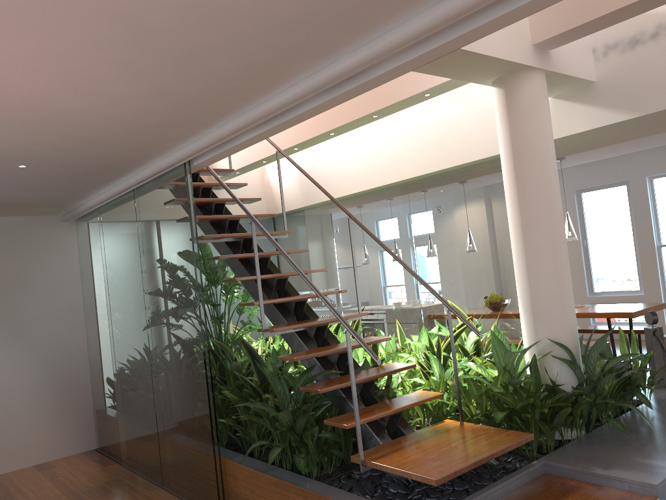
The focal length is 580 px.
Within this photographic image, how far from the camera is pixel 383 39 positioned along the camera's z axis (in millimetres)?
2114

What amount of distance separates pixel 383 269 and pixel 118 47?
419 centimetres

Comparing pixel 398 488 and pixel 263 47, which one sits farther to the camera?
pixel 398 488

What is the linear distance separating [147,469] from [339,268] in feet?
9.42

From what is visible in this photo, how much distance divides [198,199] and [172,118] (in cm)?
166

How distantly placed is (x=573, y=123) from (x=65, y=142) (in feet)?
10.9

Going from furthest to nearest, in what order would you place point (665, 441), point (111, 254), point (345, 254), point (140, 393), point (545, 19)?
point (345, 254) → point (111, 254) → point (140, 393) → point (545, 19) → point (665, 441)

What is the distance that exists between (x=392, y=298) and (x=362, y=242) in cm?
70

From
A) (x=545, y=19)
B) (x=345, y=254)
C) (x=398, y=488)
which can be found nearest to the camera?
(x=398, y=488)

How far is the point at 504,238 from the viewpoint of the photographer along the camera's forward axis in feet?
15.6

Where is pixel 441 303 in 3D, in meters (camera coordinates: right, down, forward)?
(1.00, 0.50, 5.34)

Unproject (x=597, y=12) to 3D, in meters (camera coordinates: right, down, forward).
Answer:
(1.45, -1.30, 3.16)

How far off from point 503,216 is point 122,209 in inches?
122

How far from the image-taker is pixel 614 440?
128 inches

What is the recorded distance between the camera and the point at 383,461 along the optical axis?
9.30ft

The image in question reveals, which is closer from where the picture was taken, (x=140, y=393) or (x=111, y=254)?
(x=140, y=393)

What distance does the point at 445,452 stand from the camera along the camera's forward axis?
2.88 metres

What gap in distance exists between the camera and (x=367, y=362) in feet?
12.5

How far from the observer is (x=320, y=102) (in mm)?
2683

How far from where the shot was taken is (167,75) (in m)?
2.33

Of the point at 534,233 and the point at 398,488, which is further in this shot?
the point at 534,233

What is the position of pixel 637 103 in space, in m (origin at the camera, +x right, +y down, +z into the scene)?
(1.98, -0.95, 3.75)

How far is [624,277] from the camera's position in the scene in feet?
28.3
